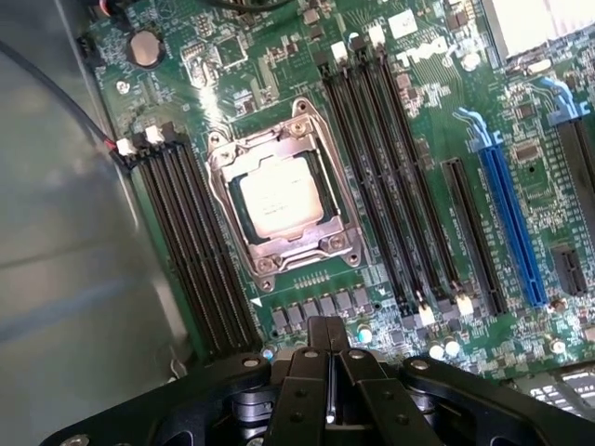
Question: the depth at point <410, 295>, in mm?
Answer: about 210 mm

Question: What distance separates point <317, 63> from the camera, in mm?
Answer: about 190 mm

Question: Would you say point <456, 362> lies more than 390 mm from where the camera is? Yes or no?
Answer: no

Question: Please report the distance between the lens and point <135, 137>. (Unit: mm)
Answer: about 213 mm

Question: Where along the depth axis is point <405, 257>, counting from the camera, in mm?
Answer: about 208 mm

Question: Please estimate how far point <135, 137> lies from point <556, 381>. (Unit: mm)
Answer: about 274 mm

Question: i need the depth for point <415, 163>
(Unit: mm)
Answer: about 202 mm

Question: How far does point <556, 381> lie from the point of view of this shot, in mm?
Answer: about 198 mm

